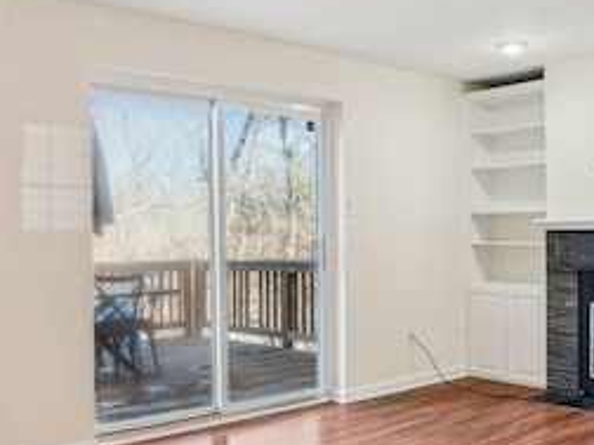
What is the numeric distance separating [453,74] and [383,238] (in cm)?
145

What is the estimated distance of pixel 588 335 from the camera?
510 centimetres

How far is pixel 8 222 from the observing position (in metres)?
3.61

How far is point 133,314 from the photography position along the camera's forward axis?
168 inches

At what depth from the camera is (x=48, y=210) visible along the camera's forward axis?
3.75 m

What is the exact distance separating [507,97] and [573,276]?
1.59 m

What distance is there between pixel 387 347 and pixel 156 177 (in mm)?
2155

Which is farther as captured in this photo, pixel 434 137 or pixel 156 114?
pixel 434 137

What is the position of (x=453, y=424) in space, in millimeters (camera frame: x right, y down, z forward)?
(963, 1252, 4387)

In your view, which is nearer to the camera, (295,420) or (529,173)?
(295,420)

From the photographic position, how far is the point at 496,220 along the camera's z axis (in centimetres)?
618

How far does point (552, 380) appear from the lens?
5.24 m

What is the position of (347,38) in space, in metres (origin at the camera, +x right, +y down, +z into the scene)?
(0.32, -1.13, 4.68)

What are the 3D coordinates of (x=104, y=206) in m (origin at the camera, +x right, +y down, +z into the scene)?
(-1.07, -0.08, 4.08)

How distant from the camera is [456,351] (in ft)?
19.2

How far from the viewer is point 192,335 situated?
448 cm

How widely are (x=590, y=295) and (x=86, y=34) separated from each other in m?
3.70

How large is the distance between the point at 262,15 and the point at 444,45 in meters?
1.35

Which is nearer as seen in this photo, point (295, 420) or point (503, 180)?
point (295, 420)

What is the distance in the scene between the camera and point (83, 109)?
3898mm

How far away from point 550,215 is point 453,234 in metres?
0.80

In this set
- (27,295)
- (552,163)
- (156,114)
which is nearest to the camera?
(27,295)

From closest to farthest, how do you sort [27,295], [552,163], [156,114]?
[27,295]
[156,114]
[552,163]
